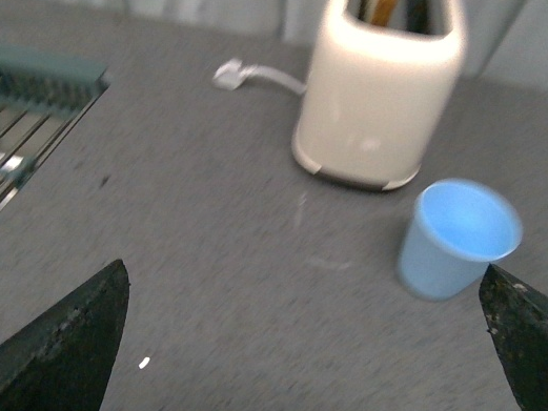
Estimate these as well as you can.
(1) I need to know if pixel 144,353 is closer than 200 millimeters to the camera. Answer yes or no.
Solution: No
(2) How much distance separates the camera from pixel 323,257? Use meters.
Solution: 0.394 meters
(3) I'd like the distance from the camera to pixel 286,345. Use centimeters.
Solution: 33.6 centimeters
